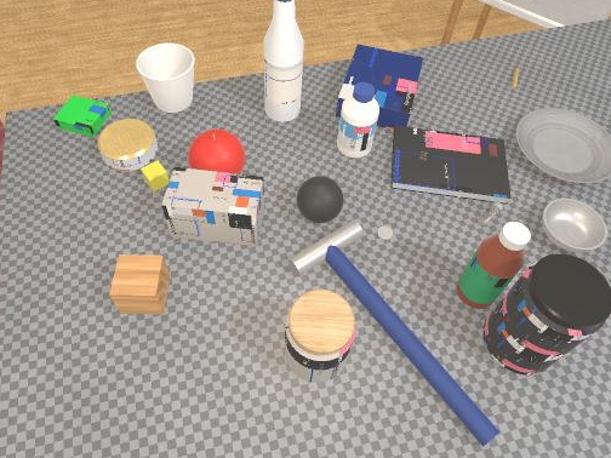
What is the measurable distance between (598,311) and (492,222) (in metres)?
0.255

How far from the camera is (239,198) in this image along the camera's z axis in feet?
2.169

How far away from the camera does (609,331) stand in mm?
673

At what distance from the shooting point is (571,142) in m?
0.844

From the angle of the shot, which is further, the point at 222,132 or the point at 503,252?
the point at 222,132

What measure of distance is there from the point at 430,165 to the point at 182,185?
1.237ft

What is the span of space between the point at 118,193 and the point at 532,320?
1.878 ft

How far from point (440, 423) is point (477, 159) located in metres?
0.400

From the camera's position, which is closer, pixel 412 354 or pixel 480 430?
pixel 480 430

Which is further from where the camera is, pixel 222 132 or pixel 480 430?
pixel 222 132

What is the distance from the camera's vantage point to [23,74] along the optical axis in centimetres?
189.8

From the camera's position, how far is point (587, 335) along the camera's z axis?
52.6cm

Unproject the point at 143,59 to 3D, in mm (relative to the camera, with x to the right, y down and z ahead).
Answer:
(-262, -274, 806)

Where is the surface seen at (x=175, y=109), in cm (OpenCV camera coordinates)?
(-21.8, -20.0, 83.9)

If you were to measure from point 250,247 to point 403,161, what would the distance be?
0.895 feet

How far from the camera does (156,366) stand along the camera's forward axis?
24.42 inches

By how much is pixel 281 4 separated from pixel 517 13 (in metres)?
1.114

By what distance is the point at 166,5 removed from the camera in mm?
2172

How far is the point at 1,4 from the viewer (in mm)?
2127

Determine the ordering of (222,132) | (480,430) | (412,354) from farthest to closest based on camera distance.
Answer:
(222,132), (412,354), (480,430)

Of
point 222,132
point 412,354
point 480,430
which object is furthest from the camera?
point 222,132

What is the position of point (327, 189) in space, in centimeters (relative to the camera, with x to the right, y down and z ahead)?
(3.0, -5.4, 69.2)

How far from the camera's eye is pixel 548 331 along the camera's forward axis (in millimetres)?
534
